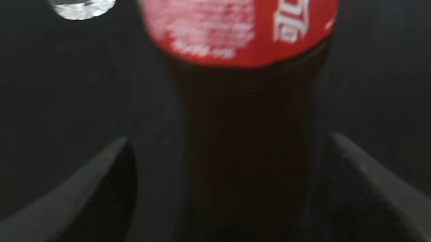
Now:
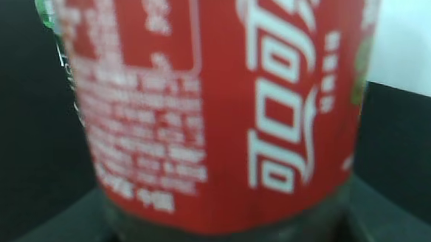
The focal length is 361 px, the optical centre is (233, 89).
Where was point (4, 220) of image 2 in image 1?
[27, 66]
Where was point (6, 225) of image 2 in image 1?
[31, 68]
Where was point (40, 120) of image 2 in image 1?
[24, 10]
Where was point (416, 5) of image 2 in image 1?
out of view
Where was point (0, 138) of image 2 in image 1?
out of view
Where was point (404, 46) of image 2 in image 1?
out of view
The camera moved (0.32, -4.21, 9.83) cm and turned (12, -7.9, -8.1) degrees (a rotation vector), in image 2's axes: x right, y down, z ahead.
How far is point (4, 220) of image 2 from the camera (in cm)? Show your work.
Same point in image 1: (27, 66)
Lens distortion: small
With the camera's turn undone = (27, 66) rotated by (-12, 7.9, 8.1) degrees = (88, 117)
Parallax in y = 117 − 220 = -103 px
Pixels from centre = 117 − 89 = 28 px
Depth = (focal length × move down − pixels from centre × move ahead) / parallax = (361 × (-4.21) − 28 × 9.83) / (-103) = (-1519.81 − 275.24) / (-103) = -1795.05 / (-103) = 17.4 cm
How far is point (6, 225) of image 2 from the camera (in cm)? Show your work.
Same point in image 1: (31, 68)
Lens distortion: small
With the camera's turn undone = (31, 68) rotated by (-12, 7.9, 8.1) degrees = (91, 119)
Parallax in y = 119 − 225 = -106 px
Pixels from centre = 119 − 89 = 30 px
Depth = (focal length × move down − pixels from centre × move ahead) / parallax = (361 × (-4.21) − 30 × 9.83) / (-106) = (-1519.81 − 294.9) / (-106) = -1814.71 / (-106) = 17.1 cm
